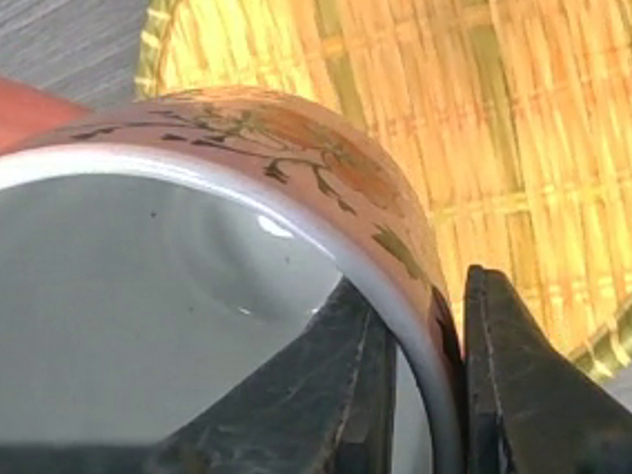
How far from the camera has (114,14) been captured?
33.3 centimetres

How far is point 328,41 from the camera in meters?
0.287

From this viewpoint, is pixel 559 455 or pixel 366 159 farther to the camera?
pixel 366 159

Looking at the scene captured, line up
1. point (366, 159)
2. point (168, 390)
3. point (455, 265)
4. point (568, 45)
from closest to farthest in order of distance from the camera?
point (366, 159) → point (168, 390) → point (568, 45) → point (455, 265)

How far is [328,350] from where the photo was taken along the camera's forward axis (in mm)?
107

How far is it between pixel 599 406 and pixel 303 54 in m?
0.217

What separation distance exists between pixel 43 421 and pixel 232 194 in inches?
2.67

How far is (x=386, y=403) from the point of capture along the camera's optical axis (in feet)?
0.340

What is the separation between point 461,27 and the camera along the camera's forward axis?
0.883 feet

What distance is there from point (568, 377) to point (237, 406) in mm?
33

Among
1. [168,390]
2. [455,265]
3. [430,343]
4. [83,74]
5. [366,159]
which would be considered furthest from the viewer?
[83,74]

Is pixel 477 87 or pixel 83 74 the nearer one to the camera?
pixel 477 87

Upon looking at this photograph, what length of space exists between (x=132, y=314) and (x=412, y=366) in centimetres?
7.6

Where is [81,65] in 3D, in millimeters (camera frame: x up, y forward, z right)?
(60, 344, -80)

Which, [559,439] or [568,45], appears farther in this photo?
[568,45]

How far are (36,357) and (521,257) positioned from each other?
0.151m

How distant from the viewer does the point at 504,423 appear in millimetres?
84

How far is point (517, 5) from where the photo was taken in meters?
0.259

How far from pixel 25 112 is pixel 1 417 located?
54mm

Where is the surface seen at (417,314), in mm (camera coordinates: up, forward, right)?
(-9, 117, 13)

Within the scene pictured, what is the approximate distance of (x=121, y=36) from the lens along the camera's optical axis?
1.095 ft

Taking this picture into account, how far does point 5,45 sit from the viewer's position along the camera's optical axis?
357 millimetres

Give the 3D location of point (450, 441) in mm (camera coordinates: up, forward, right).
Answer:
(-25, 116, 16)
